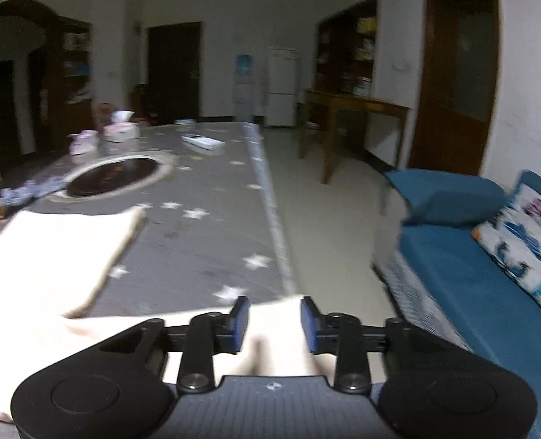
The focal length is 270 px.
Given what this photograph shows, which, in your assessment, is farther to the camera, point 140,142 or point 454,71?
point 454,71

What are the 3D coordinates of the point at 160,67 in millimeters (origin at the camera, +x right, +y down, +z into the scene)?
(-1991, -2790, 4035)

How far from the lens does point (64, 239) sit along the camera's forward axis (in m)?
0.281

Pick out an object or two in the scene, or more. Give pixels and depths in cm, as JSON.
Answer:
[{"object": "sleeve", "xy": [277, 334], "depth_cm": 18.8}]

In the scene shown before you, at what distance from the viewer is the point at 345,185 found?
7.464ft

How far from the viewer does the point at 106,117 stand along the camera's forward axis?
343.8 cm

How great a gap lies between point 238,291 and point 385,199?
108.6 centimetres

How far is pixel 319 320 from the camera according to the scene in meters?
0.097

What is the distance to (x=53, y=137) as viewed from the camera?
278.8 centimetres

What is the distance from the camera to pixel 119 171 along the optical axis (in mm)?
529

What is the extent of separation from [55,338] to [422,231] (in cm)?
109.1

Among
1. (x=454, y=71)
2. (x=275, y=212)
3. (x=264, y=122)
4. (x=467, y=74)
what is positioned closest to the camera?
(x=275, y=212)

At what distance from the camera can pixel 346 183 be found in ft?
7.682

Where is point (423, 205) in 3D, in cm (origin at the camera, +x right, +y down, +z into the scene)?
(59.0, -6.2, 92.1)

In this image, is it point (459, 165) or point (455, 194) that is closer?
point (455, 194)

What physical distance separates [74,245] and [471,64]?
7.911 ft

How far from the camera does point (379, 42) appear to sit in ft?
7.591

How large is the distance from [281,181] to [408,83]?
59.25 inches
